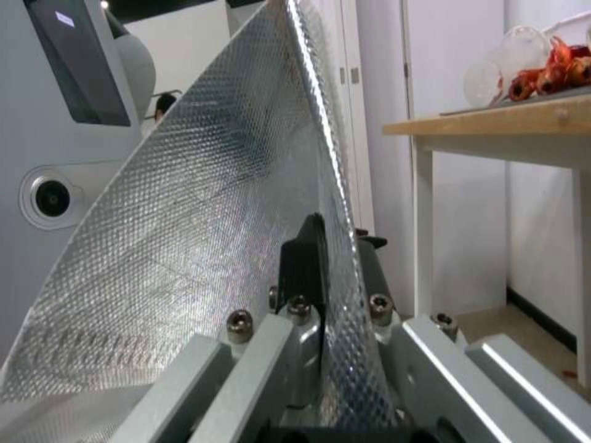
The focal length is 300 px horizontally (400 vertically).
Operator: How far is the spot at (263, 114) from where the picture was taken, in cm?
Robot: Roughly 16.5 centimetres.
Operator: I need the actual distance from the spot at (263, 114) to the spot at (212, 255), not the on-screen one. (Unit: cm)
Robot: 6.9 centimetres or so.
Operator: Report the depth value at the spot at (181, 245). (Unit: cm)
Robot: That's 17.1 centimetres.
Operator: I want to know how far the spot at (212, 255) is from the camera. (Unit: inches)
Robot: Its depth is about 7.0 inches.
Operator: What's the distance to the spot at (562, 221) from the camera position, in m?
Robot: Roughly 1.059 metres from the viewpoint.
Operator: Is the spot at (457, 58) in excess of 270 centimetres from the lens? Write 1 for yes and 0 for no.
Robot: 0
